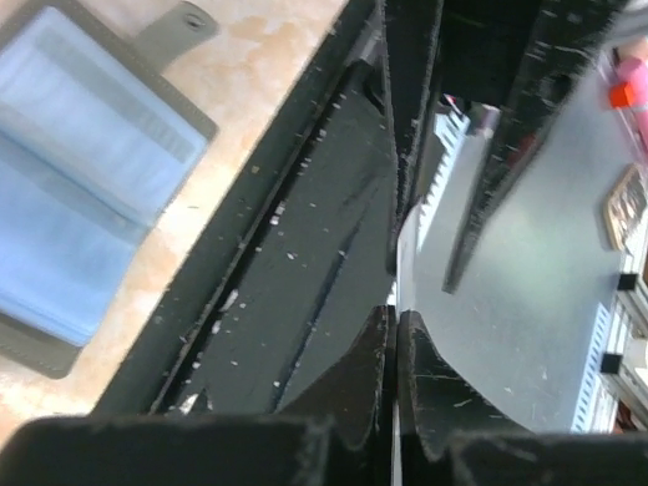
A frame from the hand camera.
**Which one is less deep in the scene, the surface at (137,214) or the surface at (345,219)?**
The surface at (137,214)

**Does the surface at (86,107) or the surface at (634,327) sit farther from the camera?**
The surface at (634,327)

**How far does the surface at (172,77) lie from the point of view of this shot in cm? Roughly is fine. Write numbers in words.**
Thirty-one centimetres

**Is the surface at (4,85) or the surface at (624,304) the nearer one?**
The surface at (4,85)

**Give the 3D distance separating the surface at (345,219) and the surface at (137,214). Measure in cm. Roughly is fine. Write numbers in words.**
Fifteen centimetres

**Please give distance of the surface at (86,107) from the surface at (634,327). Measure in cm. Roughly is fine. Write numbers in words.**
Seventy-six centimetres

